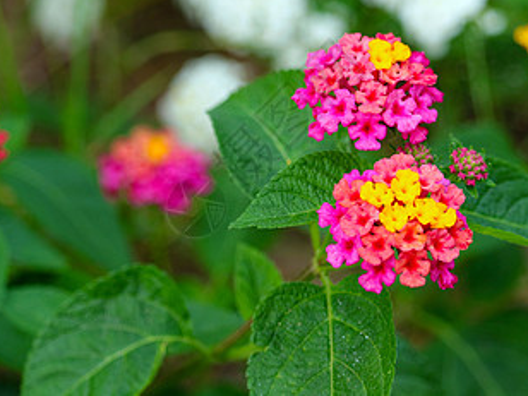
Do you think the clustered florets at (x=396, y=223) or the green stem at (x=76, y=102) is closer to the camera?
the clustered florets
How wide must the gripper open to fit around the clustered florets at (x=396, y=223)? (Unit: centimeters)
~3 centimeters
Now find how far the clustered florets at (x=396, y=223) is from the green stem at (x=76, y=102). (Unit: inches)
~8 inches
